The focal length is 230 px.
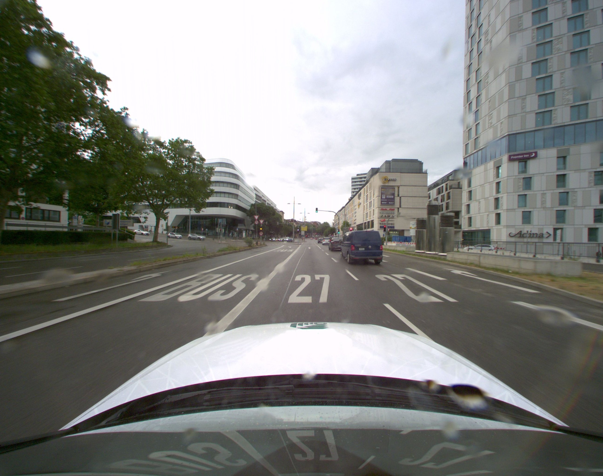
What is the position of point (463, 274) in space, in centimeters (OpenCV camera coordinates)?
(640, 151, 915)

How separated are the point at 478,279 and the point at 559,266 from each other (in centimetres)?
370

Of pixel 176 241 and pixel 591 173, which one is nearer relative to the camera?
pixel 591 173

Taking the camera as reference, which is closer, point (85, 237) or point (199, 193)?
point (85, 237)

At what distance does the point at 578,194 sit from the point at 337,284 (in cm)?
5127

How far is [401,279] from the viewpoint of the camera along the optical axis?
26.8ft

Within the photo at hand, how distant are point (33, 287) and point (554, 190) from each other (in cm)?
5807

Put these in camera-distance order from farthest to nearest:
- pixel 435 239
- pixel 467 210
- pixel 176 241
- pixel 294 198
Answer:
pixel 294 198 → pixel 176 241 → pixel 467 210 → pixel 435 239

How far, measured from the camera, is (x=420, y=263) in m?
12.9

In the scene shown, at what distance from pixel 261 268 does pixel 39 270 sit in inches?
439

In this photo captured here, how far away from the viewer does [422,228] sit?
19107 mm

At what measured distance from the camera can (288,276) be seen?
362 inches

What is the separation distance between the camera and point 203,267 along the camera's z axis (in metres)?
11.9

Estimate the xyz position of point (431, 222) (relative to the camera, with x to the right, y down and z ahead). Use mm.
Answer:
(9644, -1076, 17321)

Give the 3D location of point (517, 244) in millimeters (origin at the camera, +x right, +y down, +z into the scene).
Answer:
(36601, 1296, 39061)

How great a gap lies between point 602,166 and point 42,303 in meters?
60.5

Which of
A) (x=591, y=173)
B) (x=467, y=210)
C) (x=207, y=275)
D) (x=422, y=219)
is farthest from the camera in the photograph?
(x=467, y=210)

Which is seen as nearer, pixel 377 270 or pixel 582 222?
pixel 377 270

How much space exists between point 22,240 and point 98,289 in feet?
82.1

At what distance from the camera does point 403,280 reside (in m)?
8.07

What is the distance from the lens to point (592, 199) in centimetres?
3493

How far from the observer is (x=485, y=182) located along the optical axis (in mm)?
45231

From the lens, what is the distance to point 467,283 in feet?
24.0
